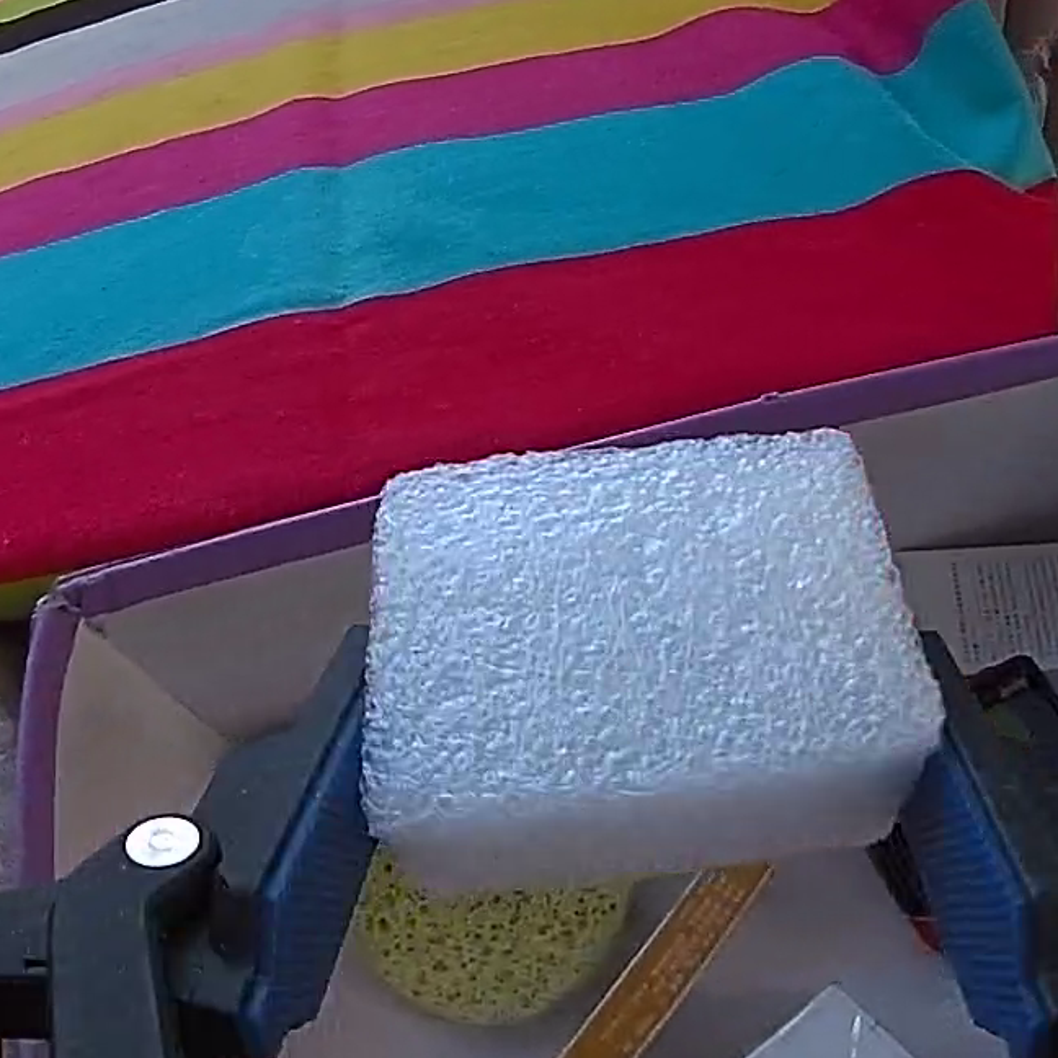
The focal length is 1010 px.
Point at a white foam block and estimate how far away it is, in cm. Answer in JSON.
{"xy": [624, 658], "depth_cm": 9.9}
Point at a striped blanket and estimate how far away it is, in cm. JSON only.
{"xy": [351, 40], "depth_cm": 34.9}
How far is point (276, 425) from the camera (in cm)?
23.1
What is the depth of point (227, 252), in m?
0.274
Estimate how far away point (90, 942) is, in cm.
6.1
